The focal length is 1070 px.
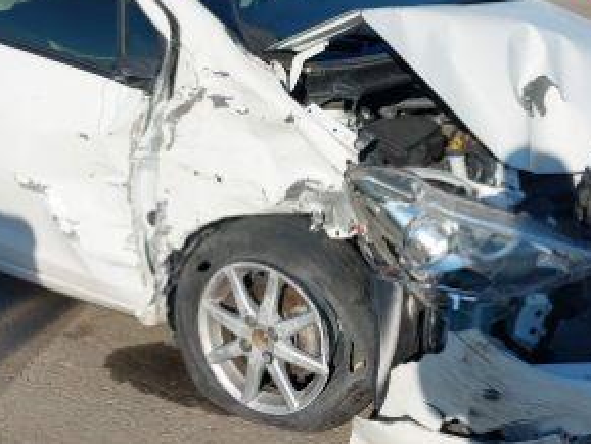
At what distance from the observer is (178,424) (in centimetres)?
361

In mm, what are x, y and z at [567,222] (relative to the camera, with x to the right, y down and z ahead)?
(802, 0, 3149)

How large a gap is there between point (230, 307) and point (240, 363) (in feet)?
0.62

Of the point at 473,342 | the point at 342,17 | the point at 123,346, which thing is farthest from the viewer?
the point at 123,346

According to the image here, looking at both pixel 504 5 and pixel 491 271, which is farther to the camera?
pixel 504 5

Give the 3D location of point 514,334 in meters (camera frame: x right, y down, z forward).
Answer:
(0.64, 0.33, 3.13)

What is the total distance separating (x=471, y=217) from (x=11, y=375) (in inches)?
73.7

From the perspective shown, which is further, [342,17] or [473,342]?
[342,17]

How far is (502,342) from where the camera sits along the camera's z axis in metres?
3.08

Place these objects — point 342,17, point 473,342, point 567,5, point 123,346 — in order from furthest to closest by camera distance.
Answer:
point 567,5 > point 123,346 > point 342,17 > point 473,342

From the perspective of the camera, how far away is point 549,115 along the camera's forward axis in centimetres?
340

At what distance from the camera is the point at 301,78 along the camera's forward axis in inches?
136

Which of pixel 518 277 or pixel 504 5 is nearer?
pixel 518 277

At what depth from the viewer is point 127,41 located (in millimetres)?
3510

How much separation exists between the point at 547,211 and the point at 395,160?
49 centimetres

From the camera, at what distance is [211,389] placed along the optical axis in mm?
3588

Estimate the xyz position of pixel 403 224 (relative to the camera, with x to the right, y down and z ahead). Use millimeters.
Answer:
(307, 6, 3030)

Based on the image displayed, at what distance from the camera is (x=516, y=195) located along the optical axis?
10.7ft

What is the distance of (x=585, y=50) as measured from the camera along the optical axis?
3.74 meters

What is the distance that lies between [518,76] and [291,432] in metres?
1.38

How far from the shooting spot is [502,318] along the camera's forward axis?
3095mm

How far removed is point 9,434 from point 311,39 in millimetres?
1642

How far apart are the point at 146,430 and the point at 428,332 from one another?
3.47 feet
